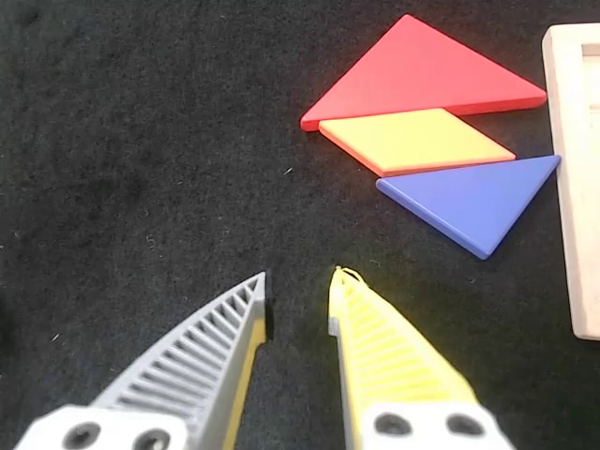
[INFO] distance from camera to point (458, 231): 150 millimeters
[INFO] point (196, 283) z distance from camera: 164 millimeters
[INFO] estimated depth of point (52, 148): 193 millimeters
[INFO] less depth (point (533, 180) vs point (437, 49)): point (533, 180)
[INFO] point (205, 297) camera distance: 162 millimeters
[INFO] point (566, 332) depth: 141 millimeters
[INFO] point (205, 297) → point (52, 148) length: 102 millimeters
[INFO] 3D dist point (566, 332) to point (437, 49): 118 millimeters
